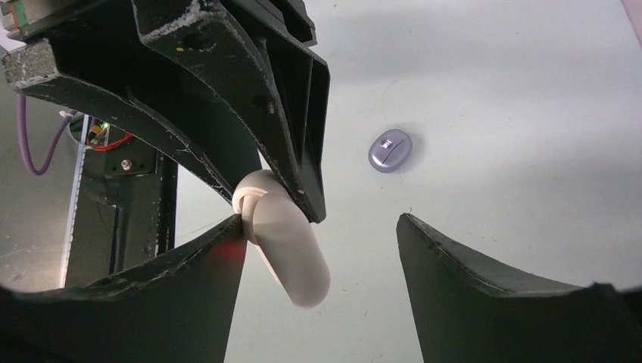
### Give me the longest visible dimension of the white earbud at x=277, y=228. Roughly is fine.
64 millimeters

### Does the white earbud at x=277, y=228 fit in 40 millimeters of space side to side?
yes

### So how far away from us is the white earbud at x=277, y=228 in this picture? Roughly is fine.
128 millimeters

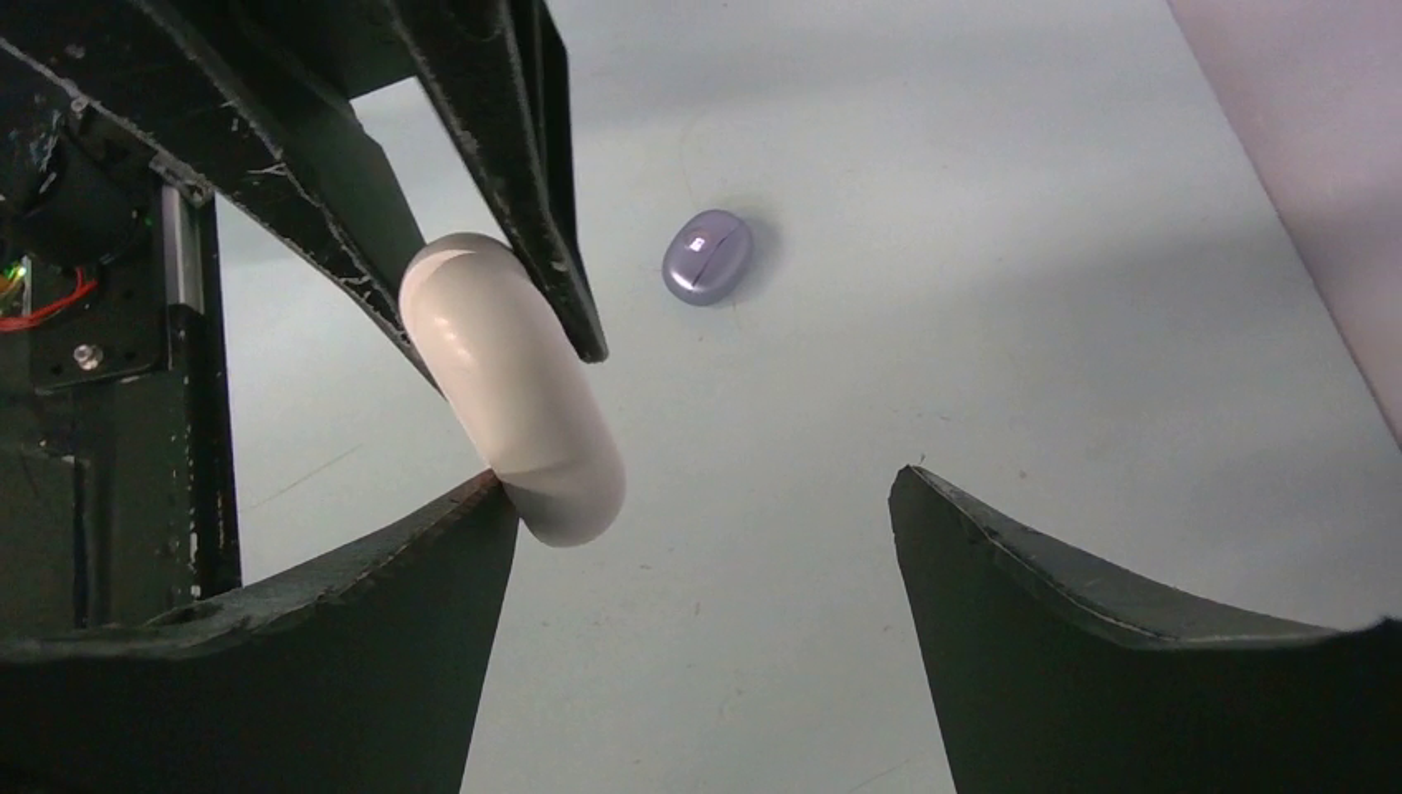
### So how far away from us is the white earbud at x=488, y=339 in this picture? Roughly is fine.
123 millimeters

